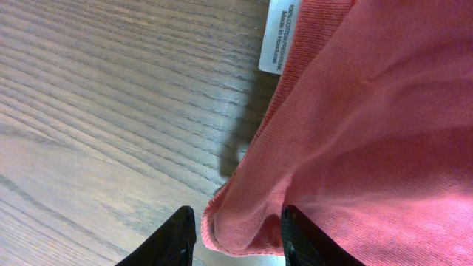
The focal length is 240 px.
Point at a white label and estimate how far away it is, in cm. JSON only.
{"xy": [283, 12], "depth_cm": 8.3}
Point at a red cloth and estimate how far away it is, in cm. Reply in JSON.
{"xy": [358, 155], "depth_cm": 8.9}
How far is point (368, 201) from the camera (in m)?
0.09
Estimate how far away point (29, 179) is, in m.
0.17
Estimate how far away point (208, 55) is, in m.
0.10
